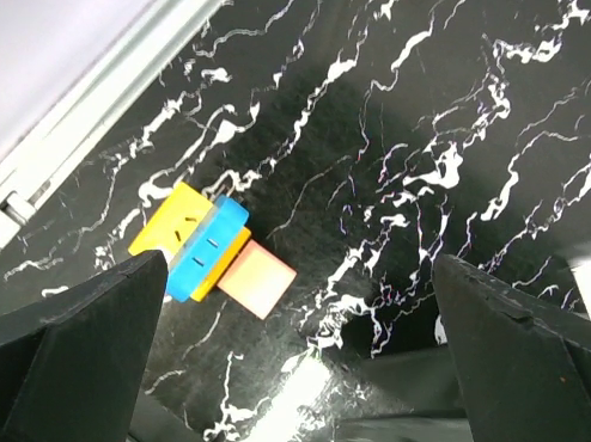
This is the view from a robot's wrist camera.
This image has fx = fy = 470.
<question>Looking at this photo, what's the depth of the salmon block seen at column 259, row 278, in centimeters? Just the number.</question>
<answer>33.3</answer>
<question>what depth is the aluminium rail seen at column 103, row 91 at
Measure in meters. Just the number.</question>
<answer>0.373</answer>
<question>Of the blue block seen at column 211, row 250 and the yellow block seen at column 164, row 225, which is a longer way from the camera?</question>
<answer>yellow block</answer>
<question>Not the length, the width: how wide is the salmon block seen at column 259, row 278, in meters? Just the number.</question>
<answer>0.042</answer>
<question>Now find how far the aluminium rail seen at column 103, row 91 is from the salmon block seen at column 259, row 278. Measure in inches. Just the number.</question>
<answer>7.8</answer>
